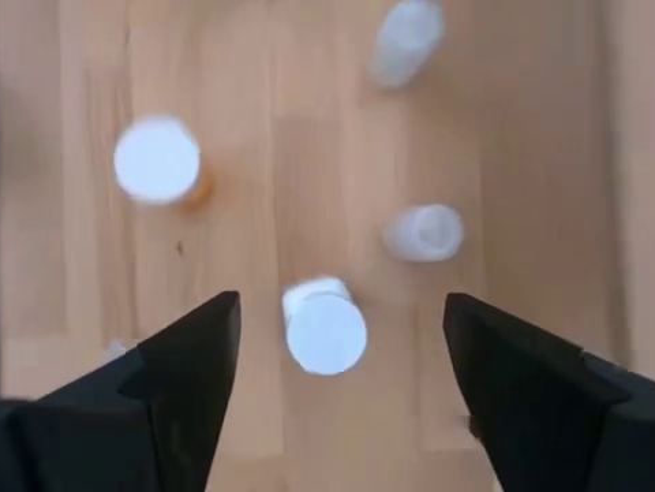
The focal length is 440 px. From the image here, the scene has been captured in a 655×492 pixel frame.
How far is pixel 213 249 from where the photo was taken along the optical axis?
0.29 metres

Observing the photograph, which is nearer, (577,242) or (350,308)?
(350,308)

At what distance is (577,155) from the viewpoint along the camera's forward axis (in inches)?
12.65

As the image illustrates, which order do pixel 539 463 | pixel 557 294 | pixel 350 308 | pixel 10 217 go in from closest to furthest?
1. pixel 539 463
2. pixel 350 308
3. pixel 10 217
4. pixel 557 294

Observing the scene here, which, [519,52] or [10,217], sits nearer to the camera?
[10,217]

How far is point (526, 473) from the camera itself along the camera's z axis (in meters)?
0.08

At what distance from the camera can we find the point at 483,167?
0.31m

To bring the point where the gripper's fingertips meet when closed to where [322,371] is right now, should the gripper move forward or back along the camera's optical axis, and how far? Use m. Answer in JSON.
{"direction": "forward", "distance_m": 0.106}

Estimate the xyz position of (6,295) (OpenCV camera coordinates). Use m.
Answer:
(-0.211, 0.033, 0.277)

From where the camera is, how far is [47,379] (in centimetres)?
27.8

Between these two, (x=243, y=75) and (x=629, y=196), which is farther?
(x=629, y=196)

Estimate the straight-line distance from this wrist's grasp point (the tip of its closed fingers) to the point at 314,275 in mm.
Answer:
189

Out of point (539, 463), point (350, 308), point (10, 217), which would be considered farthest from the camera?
point (10, 217)

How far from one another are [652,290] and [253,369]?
0.28m

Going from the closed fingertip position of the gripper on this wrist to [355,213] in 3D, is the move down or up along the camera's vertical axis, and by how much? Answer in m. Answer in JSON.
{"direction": "up", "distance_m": 0.040}

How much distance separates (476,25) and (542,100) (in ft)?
0.23

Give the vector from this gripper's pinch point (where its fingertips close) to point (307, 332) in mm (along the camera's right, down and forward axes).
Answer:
(-13, 23, 106)

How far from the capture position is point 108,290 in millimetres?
284

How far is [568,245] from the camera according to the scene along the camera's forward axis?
1.045ft

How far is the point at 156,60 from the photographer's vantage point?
291 millimetres

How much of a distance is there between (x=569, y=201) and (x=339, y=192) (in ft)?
0.53

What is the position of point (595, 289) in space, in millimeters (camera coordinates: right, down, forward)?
(186, 30, 320)

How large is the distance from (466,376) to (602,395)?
0.04 meters

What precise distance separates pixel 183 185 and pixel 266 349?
12.5cm

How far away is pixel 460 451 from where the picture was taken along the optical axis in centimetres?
30.6

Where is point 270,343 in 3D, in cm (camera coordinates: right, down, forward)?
(-3.8, 6.5, 29.4)

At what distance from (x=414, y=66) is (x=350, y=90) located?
0.175 ft
